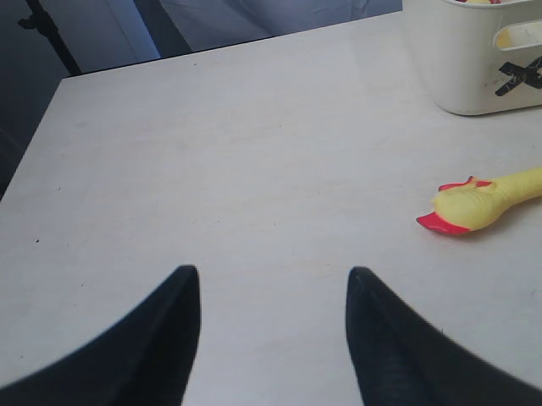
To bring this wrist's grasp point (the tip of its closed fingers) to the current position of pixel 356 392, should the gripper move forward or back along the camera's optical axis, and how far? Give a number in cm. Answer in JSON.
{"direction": "forward", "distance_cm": 21.0}

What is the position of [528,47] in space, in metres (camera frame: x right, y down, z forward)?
(0.246, -0.130, 0.401)

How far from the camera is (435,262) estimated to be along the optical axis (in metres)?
0.383

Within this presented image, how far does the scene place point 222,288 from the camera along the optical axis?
0.411 m

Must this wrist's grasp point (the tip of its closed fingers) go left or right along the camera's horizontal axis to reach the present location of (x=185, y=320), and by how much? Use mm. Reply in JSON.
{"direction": "left", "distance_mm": 22}

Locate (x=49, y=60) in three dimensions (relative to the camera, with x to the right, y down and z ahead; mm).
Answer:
(-556, -310, 1061)

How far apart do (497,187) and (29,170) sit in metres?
0.583

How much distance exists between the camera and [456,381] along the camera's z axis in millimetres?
65

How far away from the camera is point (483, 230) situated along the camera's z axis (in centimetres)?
39.2

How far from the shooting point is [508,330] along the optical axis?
1.098 ft

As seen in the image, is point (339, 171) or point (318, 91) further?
point (318, 91)

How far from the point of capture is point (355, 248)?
1.338ft

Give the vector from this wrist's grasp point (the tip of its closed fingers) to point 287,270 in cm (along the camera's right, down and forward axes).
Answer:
(1.5, 5.3, 28.9)

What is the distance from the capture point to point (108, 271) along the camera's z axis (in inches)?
17.77

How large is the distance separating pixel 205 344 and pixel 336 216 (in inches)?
7.06

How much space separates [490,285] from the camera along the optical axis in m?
0.359

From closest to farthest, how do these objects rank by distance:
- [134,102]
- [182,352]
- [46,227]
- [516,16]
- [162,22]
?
1. [182,352]
2. [516,16]
3. [46,227]
4. [134,102]
5. [162,22]

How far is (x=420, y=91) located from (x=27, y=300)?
1.686ft

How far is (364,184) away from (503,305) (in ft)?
0.561

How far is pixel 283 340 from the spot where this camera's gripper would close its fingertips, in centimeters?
26.9

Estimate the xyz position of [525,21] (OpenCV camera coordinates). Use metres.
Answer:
(0.229, -0.145, 0.377)

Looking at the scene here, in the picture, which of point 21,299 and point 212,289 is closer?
point 212,289

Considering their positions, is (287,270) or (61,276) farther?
(61,276)

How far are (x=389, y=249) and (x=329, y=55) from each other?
33.2 cm

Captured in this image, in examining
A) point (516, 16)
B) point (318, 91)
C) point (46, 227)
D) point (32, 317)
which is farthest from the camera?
point (318, 91)

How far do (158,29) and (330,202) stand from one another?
762mm

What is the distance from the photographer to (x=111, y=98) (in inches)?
26.12
